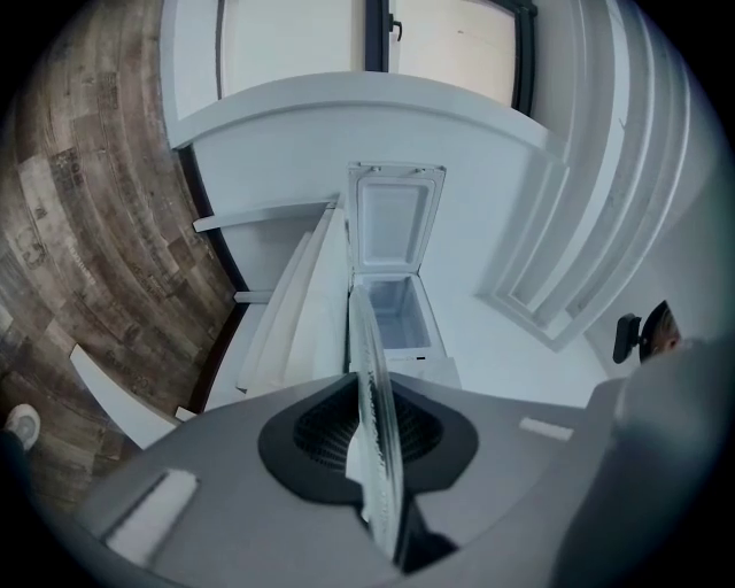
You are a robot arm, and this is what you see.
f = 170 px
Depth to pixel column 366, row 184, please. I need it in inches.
around 14.7 inches
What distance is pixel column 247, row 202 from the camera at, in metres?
around 0.603 metres
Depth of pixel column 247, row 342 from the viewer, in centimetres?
around 77.6 centimetres
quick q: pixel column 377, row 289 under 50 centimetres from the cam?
no
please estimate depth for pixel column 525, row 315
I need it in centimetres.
around 93.5 centimetres
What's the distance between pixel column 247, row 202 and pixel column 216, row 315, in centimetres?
around 61.3 centimetres
